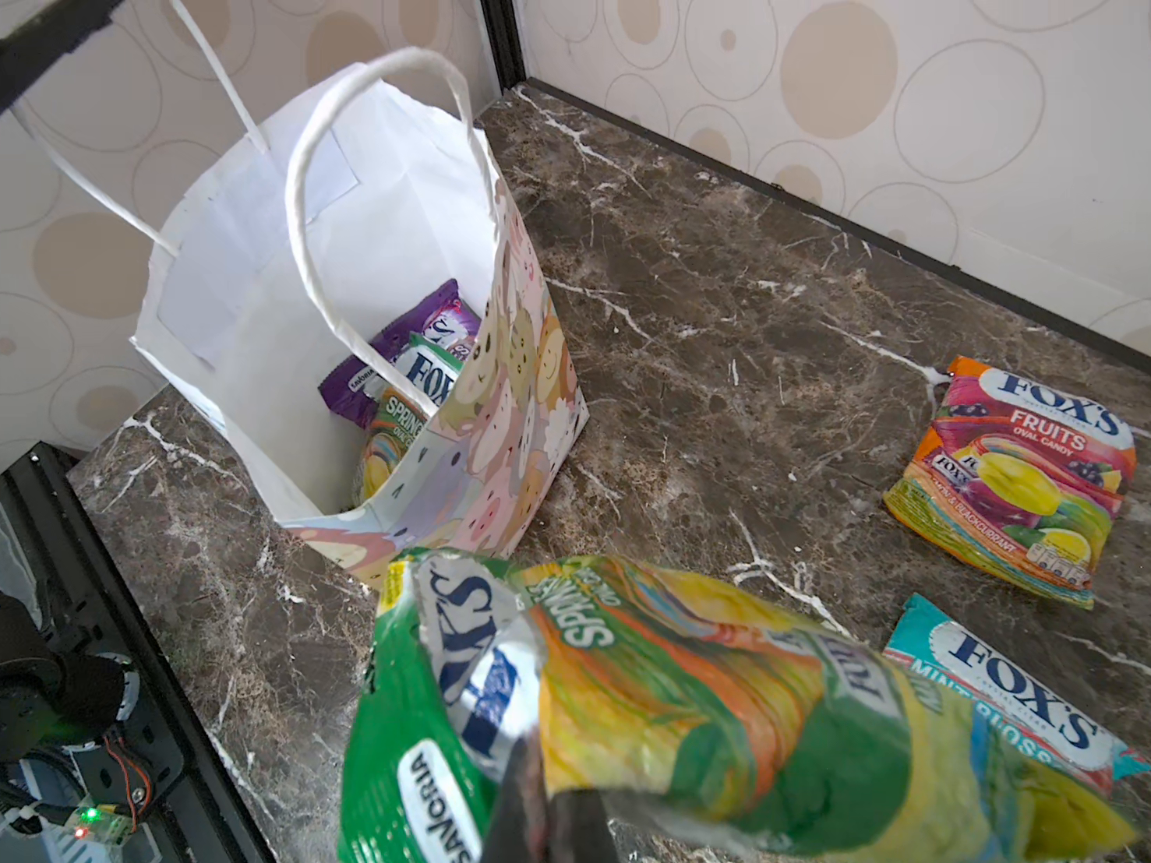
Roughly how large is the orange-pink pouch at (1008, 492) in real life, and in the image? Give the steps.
Actual span ≈ 13.7 cm
Edge pixels: (982, 569), (1045, 386)
Span in the image = √((1045 − 982)² + (569 − 386)²) = 194 px
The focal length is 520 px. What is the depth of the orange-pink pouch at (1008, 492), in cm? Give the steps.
Distance from the camera = focal length × actual span ÷ span in the image = 520 × 13.7 ÷ 194 = 36.7 cm
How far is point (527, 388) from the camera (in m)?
0.298
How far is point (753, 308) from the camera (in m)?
0.498
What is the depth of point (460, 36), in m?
0.680
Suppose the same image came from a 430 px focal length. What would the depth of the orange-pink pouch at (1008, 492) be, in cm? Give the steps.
Distance from the camera = focal length × actual span ÷ span in the image = 430 × 13.7 ÷ 194 = 30.4 cm
